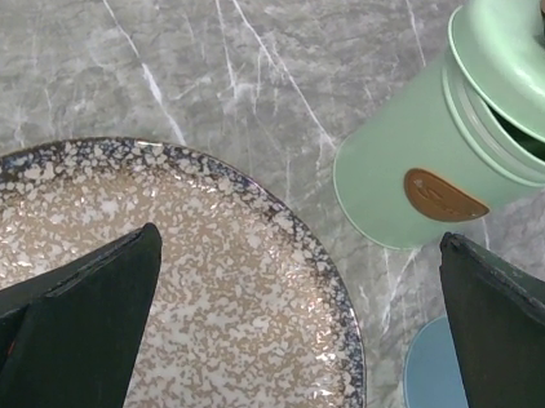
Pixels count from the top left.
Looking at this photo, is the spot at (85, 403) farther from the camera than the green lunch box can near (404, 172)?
No.
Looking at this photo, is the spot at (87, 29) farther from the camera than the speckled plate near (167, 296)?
Yes.
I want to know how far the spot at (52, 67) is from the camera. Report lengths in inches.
13.2 in.
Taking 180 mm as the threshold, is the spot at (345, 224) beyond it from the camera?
Yes.
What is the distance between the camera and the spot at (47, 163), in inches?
11.7 in.
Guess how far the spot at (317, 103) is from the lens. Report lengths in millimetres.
405 mm.
